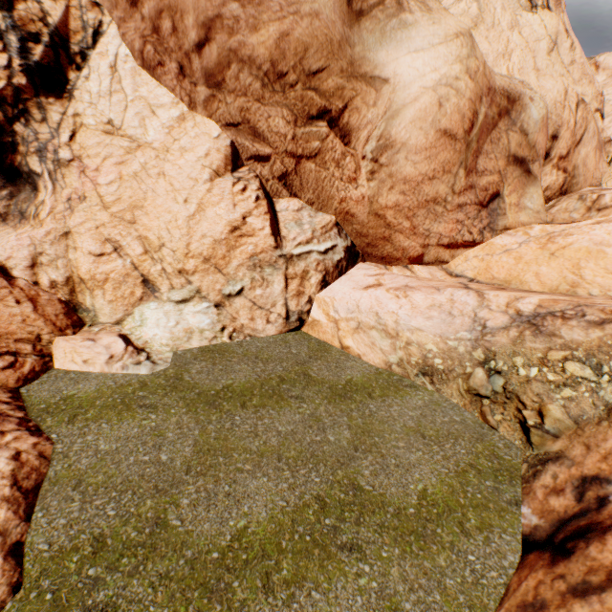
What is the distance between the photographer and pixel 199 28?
8.98m

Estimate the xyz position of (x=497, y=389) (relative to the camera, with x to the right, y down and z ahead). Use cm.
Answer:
(417, 182, 665)

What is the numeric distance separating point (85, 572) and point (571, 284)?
37.8ft

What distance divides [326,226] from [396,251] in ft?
9.46

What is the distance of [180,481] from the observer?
4.73 m

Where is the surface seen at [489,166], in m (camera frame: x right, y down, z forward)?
(6.28, -4.77, 10.49)

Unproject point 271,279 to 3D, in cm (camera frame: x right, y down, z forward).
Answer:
(-106, -80, 929)

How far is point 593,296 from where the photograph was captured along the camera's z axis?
23.0 ft

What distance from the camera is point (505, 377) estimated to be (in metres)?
6.53

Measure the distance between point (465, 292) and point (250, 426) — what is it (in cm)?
656

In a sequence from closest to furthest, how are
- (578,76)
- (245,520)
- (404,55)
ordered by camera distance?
(245,520) → (404,55) → (578,76)

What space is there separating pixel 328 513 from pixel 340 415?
215cm

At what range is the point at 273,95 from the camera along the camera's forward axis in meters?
9.39

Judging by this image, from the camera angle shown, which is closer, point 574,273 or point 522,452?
point 522,452

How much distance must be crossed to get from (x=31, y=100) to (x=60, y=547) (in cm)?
1136

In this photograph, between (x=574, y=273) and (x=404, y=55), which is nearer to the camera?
(x=574, y=273)

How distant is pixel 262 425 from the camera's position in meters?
5.99

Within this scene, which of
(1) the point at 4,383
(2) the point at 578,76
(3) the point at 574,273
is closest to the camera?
(1) the point at 4,383

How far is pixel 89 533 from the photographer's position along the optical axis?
12.9 feet

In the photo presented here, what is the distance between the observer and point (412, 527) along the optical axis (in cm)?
465

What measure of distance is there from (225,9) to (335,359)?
10502mm

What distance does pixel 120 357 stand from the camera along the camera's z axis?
22.7 feet

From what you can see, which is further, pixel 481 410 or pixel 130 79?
pixel 130 79
